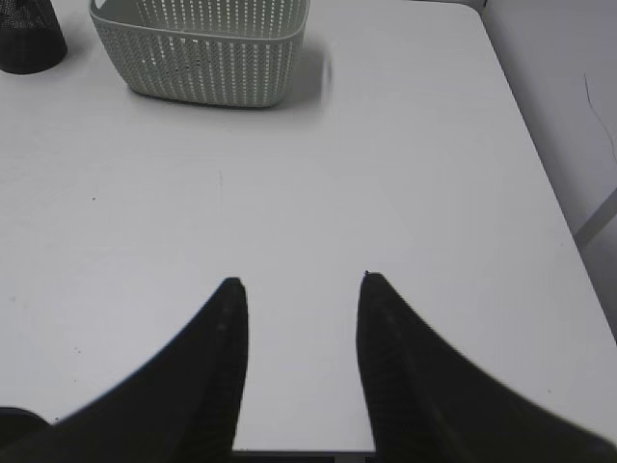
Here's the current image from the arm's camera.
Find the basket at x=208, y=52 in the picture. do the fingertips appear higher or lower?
lower
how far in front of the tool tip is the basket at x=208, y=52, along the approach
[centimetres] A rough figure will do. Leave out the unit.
36
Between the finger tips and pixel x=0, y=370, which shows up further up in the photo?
the finger tips
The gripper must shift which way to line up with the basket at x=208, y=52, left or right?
left
